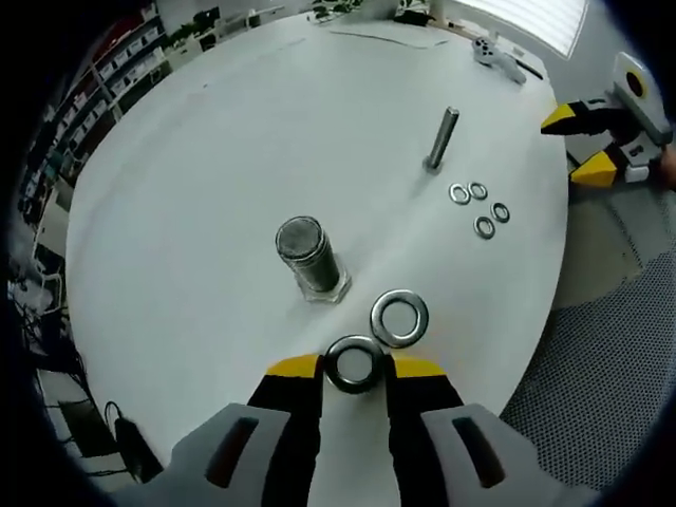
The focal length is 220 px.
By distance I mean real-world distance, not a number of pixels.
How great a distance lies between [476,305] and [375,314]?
70 mm

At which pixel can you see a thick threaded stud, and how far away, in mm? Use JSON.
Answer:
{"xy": [306, 254], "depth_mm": 75}

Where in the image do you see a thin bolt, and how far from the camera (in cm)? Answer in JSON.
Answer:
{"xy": [440, 137], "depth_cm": 13.5}

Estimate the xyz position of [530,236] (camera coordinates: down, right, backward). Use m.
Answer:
(-0.018, 0.156, -0.147)

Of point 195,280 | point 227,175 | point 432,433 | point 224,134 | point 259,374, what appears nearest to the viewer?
point 432,433

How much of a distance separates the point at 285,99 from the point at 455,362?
12.15 inches

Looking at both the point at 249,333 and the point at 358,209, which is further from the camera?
the point at 358,209

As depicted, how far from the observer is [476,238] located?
0.484 feet

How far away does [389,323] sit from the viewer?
0.13m

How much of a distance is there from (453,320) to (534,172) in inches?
7.81

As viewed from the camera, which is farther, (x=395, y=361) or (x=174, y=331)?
(x=174, y=331)

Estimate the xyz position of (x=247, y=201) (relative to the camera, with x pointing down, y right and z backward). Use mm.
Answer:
(-45, -83, -162)

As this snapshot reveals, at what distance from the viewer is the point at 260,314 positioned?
0.438ft

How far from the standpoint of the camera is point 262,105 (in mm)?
211

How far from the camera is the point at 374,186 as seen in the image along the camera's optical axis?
16.3 centimetres

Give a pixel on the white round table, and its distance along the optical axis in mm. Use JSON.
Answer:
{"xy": [211, 137], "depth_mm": 196}

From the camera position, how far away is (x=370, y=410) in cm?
11.3

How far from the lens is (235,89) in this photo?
23.9 cm

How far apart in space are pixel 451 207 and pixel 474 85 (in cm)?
27.9

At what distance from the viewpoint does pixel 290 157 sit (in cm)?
17.5
